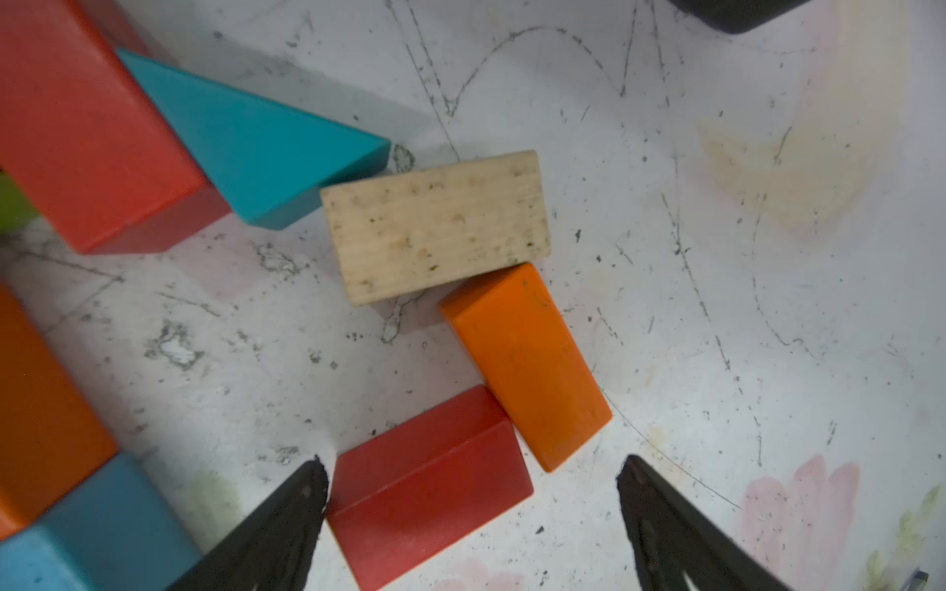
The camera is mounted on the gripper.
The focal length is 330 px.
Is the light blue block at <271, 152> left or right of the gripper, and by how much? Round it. 5 cm left
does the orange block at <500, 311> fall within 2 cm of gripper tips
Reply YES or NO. NO
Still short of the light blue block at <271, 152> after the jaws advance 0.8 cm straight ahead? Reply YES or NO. YES
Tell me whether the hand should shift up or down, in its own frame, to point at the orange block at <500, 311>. up
